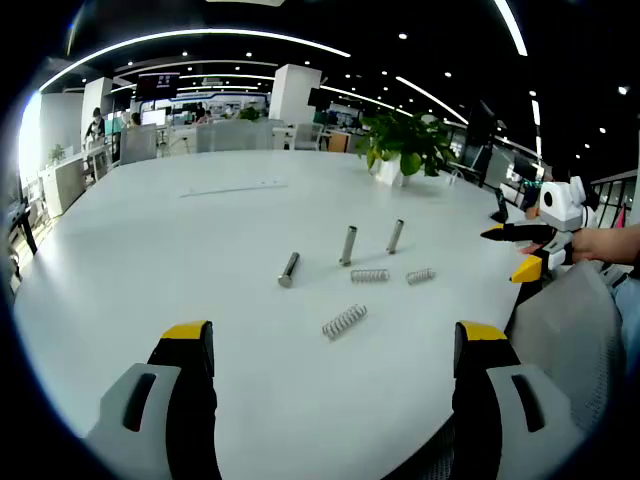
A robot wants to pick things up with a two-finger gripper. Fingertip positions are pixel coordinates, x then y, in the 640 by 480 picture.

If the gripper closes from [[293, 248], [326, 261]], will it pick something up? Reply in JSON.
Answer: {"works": false, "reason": "misses"}

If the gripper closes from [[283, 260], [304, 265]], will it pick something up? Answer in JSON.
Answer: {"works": true}

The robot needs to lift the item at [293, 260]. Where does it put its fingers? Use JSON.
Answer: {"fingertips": [[279, 266], [302, 273]]}

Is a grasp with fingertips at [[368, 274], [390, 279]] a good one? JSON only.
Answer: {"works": false, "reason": "finger_hits_object"}

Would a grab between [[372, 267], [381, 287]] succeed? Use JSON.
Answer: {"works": true}

